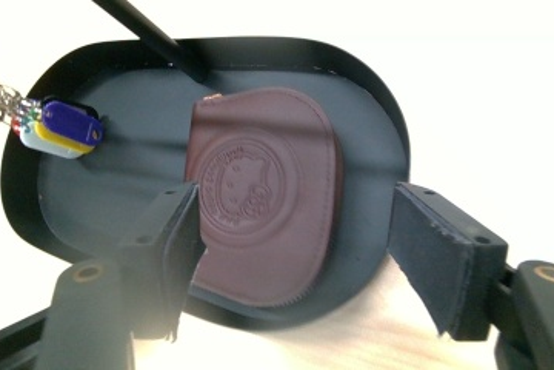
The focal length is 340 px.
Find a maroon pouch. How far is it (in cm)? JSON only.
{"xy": [266, 188], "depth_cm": 16.6}
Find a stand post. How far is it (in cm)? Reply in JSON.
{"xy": [145, 30], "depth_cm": 18.6}
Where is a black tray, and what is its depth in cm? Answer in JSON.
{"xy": [382, 116], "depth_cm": 17.9}
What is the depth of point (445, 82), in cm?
17.1
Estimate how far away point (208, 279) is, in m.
0.172
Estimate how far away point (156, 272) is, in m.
0.068
